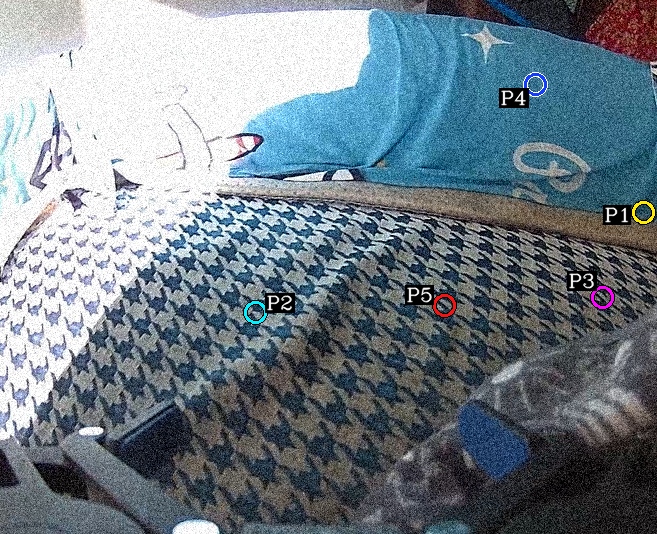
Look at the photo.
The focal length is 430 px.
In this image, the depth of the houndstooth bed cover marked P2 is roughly 279 millimetres.
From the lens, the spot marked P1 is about 336 millimetres away.
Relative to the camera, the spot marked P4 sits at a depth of 335 millimetres.
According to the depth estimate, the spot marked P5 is 278 millimetres from the camera.
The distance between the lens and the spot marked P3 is 276 millimetres.
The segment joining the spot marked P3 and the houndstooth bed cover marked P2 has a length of 258 millimetres.
